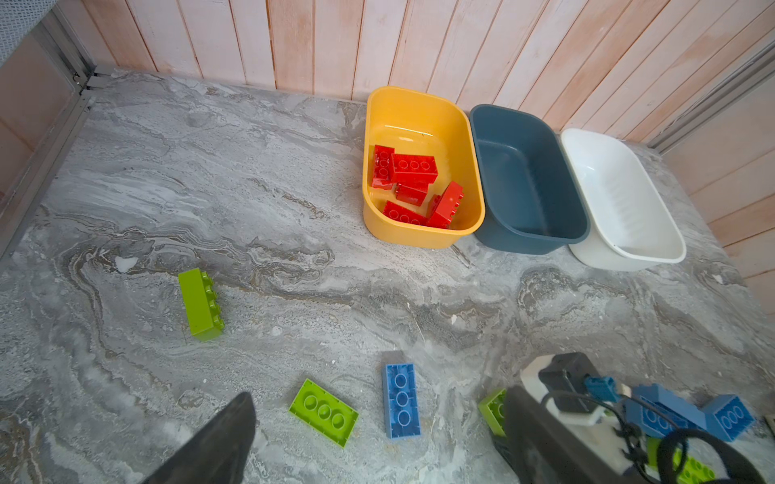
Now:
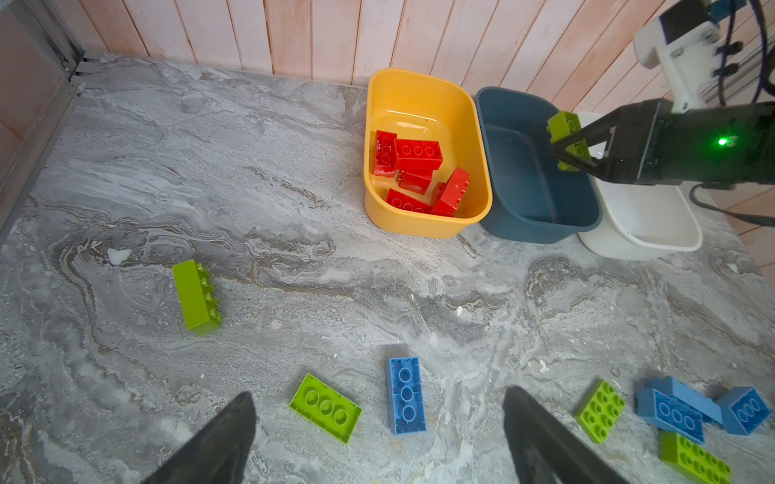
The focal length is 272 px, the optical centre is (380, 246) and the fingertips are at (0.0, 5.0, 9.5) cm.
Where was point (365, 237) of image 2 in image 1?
[363, 247]
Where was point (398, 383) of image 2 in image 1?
[394, 388]
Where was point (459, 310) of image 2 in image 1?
[453, 318]
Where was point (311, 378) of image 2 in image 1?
[309, 384]
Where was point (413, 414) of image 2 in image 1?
[408, 419]
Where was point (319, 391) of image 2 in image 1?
[317, 396]
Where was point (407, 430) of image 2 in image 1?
[402, 434]
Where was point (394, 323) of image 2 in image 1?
[390, 331]
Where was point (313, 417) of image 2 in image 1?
[311, 421]
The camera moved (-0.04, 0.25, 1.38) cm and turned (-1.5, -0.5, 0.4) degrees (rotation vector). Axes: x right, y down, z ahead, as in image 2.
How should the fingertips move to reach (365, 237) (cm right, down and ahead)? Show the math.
Match in image 1: (363, 247)
Lens distortion: small
Corrected for the turn = (363, 247) rotated by (1.5, 0.5, -0.4) degrees = (365, 240)
Shift in y = 240 − 237 = 3 px, too small to triangulate
Estimated depth ≈ 35.4 cm
Right of the camera = (x − centre x) × depth ÷ focal length = (365 − 380) × 35.4 ÷ 272 = -2.0 cm
Down from the camera = (y − centre y) × depth ÷ focal length = (237 − 246) × 35.4 ÷ 272 = -1.2 cm
Offset = (right, down, depth) − fingertips = (-2.0, -1.2, 35.4) − (0.0, 5.0, 9.5) = (-2.0, -6.2, 25.9) cm
If I closed now, would that point be between the fingertips? no
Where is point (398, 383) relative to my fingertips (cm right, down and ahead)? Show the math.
Match in image 1: (394, 388)
Lens distortion: small
Corrected for the turn = (394, 388) rotated by (1.5, 0.5, -0.4) degrees = (397, 379)
Shift in y = 379 − 383 = -4 px, too small to triangulate
Estimated depth ≈ 27.5 cm
Right of the camera ≈ 1.8 cm
Down from the camera ≈ 12.9 cm
Offset = (right, down, depth) − fingertips = (1.8, 12.9, 27.5) − (0.0, 5.0, 9.5) = (1.8, 7.9, 18.0) cm
If I closed now, would that point be between the fingertips? no
